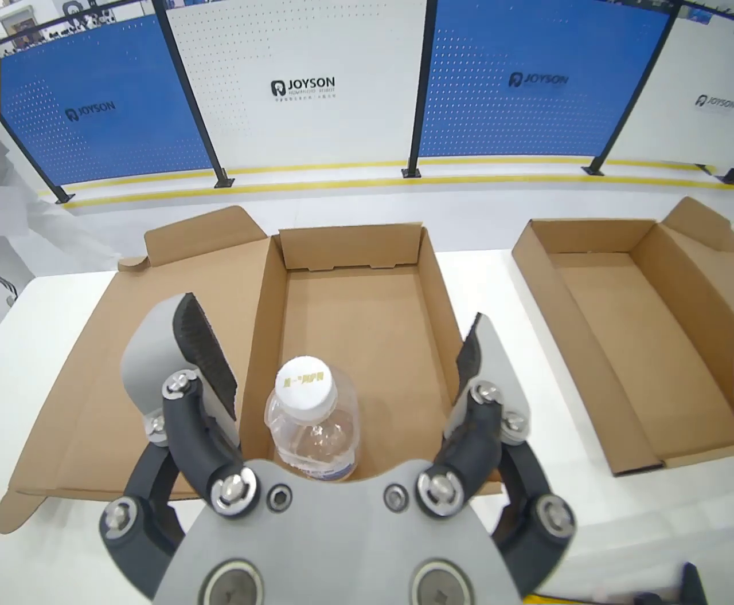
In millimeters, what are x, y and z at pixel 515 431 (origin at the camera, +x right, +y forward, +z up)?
(51, 81, -38)

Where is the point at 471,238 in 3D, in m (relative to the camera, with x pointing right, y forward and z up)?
(0.780, 1.710, 0.424)

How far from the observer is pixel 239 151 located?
80.77 inches

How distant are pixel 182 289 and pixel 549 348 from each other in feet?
1.613

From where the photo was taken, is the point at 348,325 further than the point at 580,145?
No

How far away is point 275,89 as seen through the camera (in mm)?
1717

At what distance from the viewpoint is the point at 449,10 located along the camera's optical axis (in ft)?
4.557

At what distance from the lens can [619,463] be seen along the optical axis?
0.247 m

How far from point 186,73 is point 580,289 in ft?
7.734

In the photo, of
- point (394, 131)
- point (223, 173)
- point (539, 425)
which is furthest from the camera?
point (223, 173)

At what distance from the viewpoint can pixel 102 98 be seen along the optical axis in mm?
1710

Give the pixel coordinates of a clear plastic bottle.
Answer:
(313, 418)

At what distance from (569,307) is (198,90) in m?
2.353

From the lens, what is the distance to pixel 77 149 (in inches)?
77.35

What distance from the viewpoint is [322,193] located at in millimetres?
2069

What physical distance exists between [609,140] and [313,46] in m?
2.310

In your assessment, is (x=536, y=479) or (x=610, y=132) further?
(x=610, y=132)

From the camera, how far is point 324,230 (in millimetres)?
386
